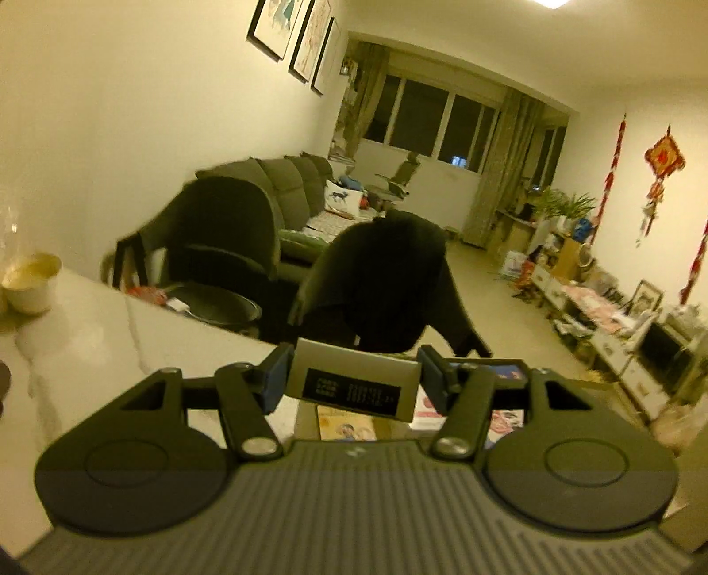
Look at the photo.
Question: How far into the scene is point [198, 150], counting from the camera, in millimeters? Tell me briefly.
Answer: The distance from the camera to point [198, 150] is 1156 millimeters.

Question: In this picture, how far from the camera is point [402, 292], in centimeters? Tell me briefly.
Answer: The depth of point [402, 292] is 89.3 centimeters.

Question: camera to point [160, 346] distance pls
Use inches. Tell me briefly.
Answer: In camera coordinates, point [160, 346] has a depth of 14.0 inches.

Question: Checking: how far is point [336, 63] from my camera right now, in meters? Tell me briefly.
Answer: From where the picture was taken, point [336, 63] is about 2.884 meters away.

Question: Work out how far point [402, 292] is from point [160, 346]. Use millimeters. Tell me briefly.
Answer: As the crow flies, point [402, 292] to point [160, 346] is 655 millimeters.

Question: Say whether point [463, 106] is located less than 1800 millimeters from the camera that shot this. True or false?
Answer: false

